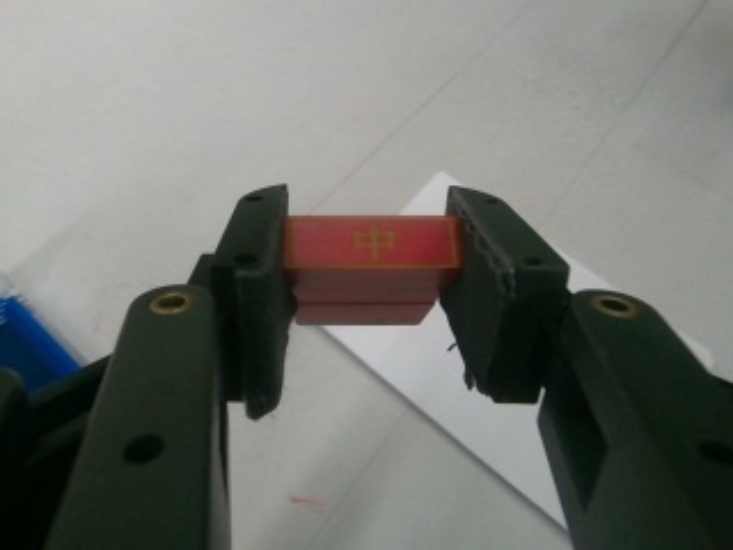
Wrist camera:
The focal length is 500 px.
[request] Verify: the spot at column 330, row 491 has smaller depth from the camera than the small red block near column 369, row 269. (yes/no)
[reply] no
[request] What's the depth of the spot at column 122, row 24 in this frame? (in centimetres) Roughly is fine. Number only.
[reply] 29
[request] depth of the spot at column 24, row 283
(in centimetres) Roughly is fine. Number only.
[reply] 21
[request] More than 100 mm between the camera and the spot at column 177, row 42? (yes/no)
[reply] yes
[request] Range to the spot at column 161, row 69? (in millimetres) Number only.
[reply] 276
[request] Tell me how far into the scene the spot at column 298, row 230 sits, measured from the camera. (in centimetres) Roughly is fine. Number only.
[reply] 8
